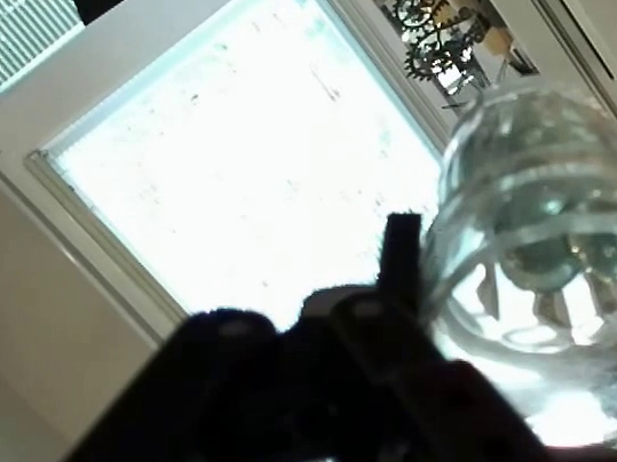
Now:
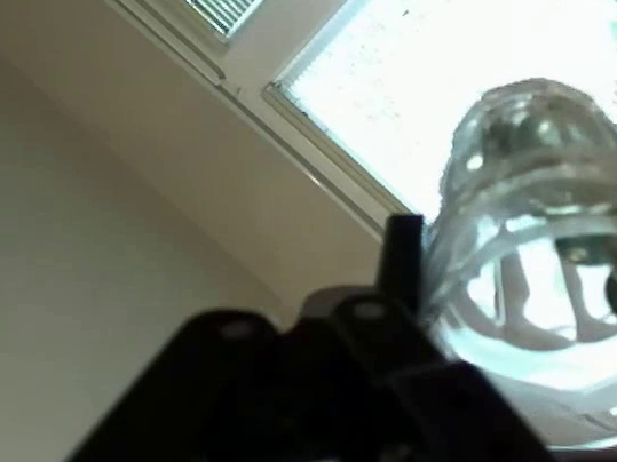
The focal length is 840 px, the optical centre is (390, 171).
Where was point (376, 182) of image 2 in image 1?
[139, 266]
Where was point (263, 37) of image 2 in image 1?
[35, 101]
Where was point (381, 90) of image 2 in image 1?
[159, 171]
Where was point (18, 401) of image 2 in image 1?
out of view
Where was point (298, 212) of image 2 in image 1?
[48, 292]
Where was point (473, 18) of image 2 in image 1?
[262, 111]
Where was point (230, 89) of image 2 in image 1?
out of view
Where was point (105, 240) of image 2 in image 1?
out of view
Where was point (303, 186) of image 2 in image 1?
[58, 265]
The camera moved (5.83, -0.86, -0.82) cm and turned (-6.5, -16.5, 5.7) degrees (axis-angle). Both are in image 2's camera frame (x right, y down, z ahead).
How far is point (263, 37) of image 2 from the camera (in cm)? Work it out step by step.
Same point in image 1: (35, 101)
Lens distortion: small
With the camera's turn undone = (35, 101) rotated by (6.5, 16.5, -5.7) degrees = (283, 34)
Shift in x = 283 - 263 = 20 px
Pixels from centre = 283 - 390 = -107 px
Depth = (focal length * move right - pixels from centre * move ahead) / shift = (840 * 5.83 - (-107) * (-0.82)) / 20 = (4897.2 - 87.74) / 20 = 4809.46 / 20 = 240.5 cm
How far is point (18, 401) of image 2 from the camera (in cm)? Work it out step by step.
Same point in image 1: out of view, so can't triangulate
Depth ~ 187.8 cm
